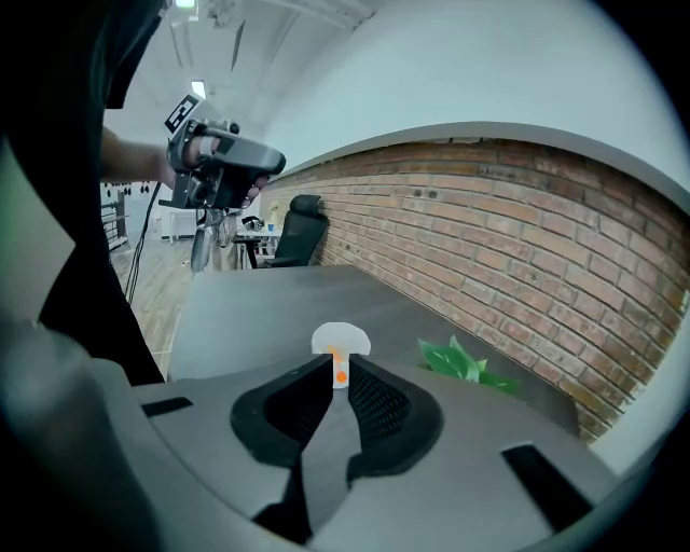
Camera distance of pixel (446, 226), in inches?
20.9 inches
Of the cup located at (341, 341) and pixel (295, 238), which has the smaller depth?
The cup located at (341, 341)
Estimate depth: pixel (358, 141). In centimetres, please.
65.8 centimetres
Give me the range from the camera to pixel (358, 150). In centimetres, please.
76.2 centimetres
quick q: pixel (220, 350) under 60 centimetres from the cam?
Yes
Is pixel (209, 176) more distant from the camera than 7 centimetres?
Yes
